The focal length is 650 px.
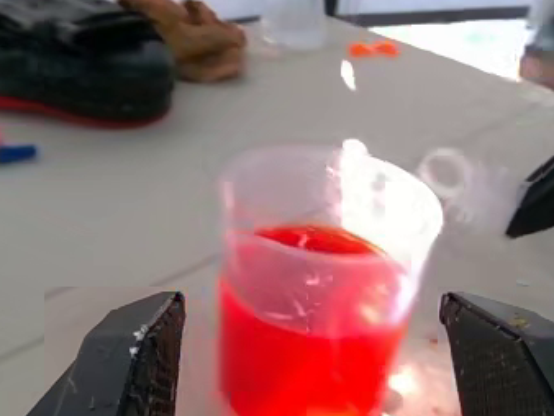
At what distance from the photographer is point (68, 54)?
54.5 cm

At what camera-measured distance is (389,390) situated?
1.086 feet

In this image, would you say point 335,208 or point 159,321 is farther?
point 335,208

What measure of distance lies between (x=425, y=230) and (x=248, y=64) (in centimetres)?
51.9

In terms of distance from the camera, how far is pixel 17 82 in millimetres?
550

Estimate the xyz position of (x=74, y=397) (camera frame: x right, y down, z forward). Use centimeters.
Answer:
(-2.1, 2.0, 6.7)

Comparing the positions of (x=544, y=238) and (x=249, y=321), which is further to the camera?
(x=544, y=238)

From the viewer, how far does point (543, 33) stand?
1.010ft

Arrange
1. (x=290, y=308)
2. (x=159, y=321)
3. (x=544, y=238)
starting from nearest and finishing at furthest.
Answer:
(x=159, y=321) → (x=290, y=308) → (x=544, y=238)

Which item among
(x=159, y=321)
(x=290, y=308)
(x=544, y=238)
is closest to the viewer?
(x=159, y=321)

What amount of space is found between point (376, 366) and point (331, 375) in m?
0.02

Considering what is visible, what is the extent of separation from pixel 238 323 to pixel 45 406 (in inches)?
8.43

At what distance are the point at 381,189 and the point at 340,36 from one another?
624 millimetres

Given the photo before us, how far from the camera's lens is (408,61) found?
2.741 feet

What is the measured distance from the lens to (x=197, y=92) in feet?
2.18

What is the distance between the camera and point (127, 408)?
0.216 ft

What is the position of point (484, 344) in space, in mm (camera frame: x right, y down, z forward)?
(28, 18, 87)

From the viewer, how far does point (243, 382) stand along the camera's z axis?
0.949 feet

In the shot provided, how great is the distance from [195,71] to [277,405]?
0.47 m

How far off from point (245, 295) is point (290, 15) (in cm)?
60.9

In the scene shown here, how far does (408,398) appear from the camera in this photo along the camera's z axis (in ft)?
1.07

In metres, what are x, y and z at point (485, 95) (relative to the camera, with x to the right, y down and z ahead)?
(0.237, -0.127, 0.760)

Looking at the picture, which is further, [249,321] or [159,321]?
[249,321]
